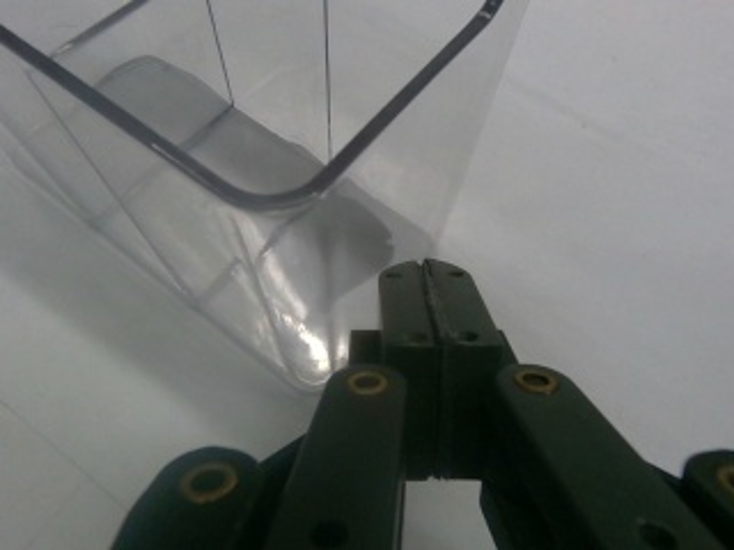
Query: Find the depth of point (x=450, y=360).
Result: 76 mm.
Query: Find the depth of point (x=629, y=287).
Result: 146 mm.
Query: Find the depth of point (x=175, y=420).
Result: 124 mm.
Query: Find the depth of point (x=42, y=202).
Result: 150 mm.
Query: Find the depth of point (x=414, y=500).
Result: 117 mm.
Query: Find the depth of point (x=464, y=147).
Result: 166 mm.
